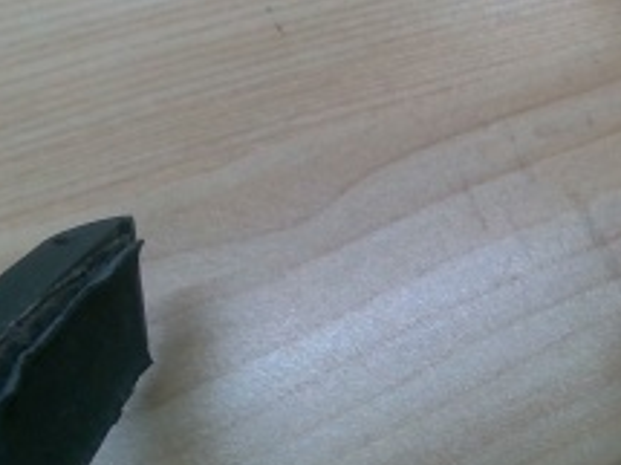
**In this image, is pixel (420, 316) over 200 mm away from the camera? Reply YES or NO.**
NO

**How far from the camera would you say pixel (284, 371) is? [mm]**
108 mm

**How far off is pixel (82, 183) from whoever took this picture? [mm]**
124 mm

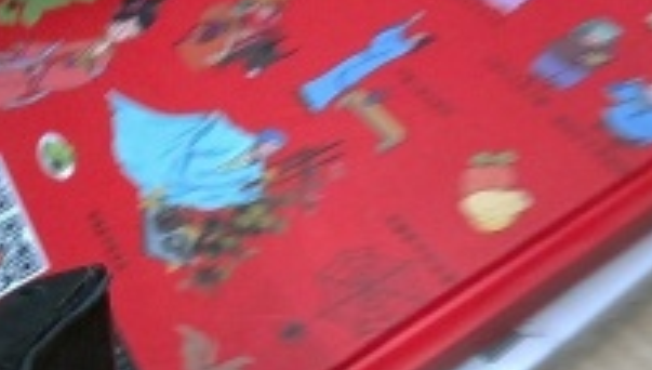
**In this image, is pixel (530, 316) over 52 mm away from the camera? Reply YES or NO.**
YES

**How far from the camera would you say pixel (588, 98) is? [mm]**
147 mm

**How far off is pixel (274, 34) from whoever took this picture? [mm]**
178 mm

